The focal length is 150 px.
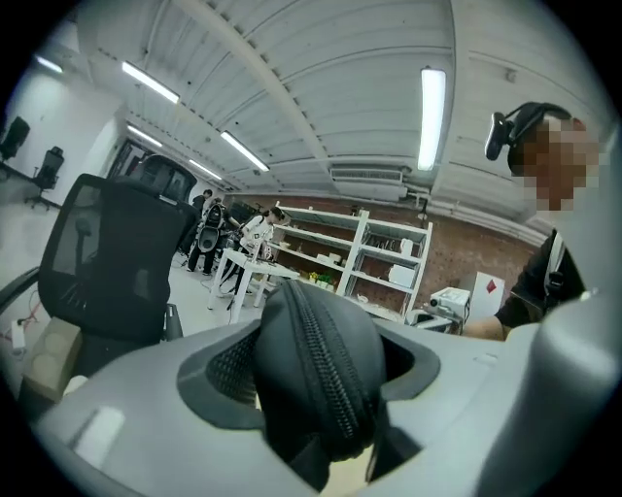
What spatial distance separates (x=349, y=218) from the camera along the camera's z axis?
239.7 cm

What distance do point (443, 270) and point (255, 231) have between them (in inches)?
124.87

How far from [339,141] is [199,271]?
11.654 ft

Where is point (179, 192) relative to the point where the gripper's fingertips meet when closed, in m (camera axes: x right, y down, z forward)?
(-0.657, -0.332, 0.447)

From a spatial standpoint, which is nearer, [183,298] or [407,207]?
[183,298]

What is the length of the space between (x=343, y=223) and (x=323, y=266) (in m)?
0.97

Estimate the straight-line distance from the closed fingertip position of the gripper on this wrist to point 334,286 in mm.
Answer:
2615

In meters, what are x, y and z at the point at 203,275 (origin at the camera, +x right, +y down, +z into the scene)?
(-2.088, 0.516, 2.482)

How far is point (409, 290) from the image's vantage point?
1.71 metres

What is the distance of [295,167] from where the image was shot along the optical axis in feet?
10.30

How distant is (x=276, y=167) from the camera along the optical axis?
3.38 meters

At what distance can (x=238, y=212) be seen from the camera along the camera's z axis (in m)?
3.14

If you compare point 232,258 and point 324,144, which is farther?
point 324,144

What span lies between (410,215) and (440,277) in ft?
4.11

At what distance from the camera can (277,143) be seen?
99.96 inches

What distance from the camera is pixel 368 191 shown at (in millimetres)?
2642

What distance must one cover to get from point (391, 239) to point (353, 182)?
4.164 feet

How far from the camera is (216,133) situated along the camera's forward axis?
242.9 cm

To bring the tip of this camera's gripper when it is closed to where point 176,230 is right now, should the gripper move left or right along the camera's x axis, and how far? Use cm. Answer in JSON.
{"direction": "left", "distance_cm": 73.1}

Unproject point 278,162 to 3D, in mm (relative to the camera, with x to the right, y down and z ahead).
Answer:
(-781, -2099, 3228)

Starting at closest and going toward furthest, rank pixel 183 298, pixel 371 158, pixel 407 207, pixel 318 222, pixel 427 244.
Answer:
pixel 183 298, pixel 427 244, pixel 371 158, pixel 407 207, pixel 318 222

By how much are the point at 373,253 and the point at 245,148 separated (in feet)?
10.18

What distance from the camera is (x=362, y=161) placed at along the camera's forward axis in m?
2.34

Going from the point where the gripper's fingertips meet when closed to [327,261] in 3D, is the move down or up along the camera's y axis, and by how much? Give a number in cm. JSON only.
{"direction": "down", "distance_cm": 16.5}

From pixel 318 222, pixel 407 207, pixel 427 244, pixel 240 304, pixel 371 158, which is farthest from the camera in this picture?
pixel 318 222

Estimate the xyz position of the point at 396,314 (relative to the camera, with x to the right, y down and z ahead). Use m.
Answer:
(1.369, 1.051, 2.057)

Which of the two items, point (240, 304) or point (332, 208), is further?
point (332, 208)
